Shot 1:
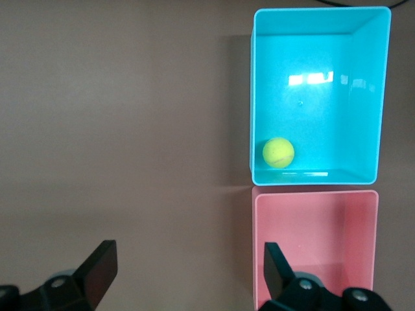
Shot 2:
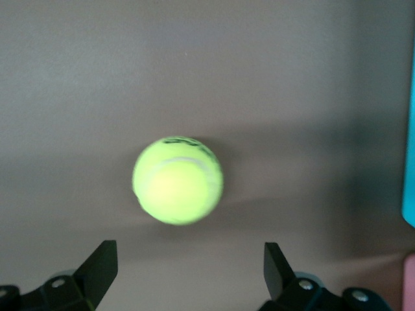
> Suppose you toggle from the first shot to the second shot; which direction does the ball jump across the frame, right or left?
Left
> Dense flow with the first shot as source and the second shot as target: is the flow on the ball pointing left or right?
Left
